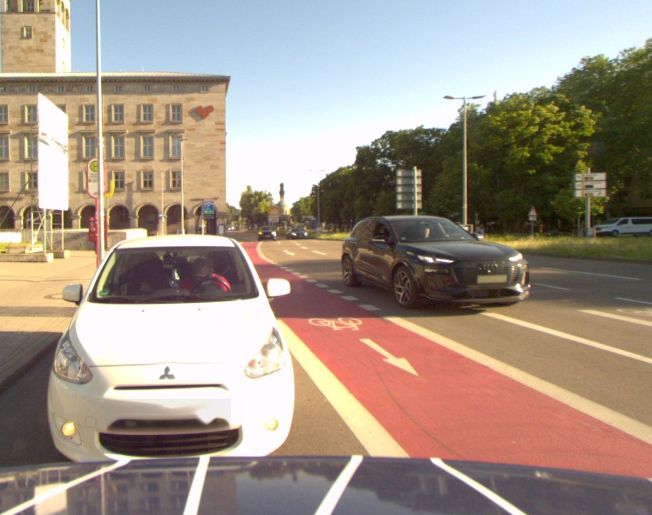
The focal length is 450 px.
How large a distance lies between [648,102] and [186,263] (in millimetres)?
76447

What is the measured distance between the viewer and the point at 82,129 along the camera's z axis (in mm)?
48612

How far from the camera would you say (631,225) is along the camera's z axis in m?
53.8

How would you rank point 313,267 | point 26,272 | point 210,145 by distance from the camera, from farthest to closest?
point 210,145 → point 313,267 → point 26,272

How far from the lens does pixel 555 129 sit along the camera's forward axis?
60284mm

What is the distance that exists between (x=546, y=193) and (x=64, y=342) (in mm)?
71821

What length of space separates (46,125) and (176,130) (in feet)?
124

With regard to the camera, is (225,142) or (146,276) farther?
(225,142)

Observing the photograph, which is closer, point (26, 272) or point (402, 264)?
point (402, 264)

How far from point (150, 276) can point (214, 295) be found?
0.74m

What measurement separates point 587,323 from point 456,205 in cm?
5225

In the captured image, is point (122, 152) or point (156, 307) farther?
point (122, 152)

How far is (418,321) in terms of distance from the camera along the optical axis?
8315 mm

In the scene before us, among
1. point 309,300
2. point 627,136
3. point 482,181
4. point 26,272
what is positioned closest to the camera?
point 309,300

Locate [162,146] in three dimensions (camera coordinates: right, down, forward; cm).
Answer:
(-2023, -1370, 5164)

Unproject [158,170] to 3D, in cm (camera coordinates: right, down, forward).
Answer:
(-2082, -1066, 5170)

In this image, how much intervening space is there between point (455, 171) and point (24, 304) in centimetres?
5752

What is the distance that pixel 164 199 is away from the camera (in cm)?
5200

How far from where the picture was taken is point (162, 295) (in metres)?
4.31

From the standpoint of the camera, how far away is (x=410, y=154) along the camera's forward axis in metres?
80.5

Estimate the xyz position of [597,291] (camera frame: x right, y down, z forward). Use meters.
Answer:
(5.45, 0.67, 11.65)

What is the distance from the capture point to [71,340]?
2.79 meters

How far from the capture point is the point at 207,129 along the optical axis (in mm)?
53100
